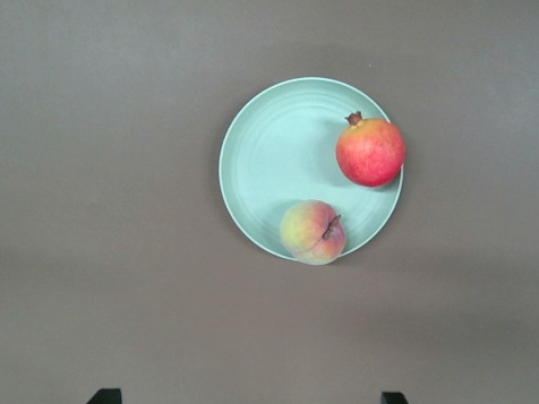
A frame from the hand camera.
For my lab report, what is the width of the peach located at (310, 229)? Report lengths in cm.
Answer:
Somewhere near 8.0 centimeters.
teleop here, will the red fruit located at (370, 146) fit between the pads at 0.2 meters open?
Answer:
Yes
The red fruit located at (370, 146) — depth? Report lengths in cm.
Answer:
Estimated at 47.6 centimeters.
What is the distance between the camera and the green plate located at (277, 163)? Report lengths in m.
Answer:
Close to 0.557 meters.
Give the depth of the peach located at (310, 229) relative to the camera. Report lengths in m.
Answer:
0.504 meters from the camera.
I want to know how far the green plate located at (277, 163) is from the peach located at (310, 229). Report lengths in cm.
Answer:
Approximately 10.7 centimeters.
